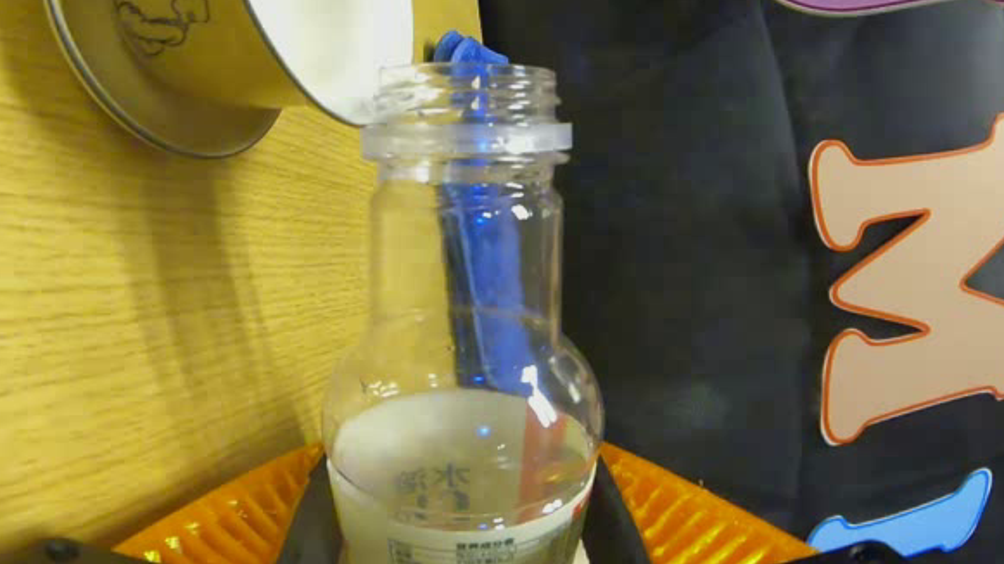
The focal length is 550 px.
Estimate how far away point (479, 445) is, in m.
0.095
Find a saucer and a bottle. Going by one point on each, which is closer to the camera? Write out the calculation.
Saucer: pixel (197, 127), depth ≈ 12.6 cm
Bottle: pixel (465, 395), depth ≈ 9.7 cm
Depths: 9.7 < 12.6
Answer: bottle
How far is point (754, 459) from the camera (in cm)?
49.1
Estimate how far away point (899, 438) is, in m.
0.435
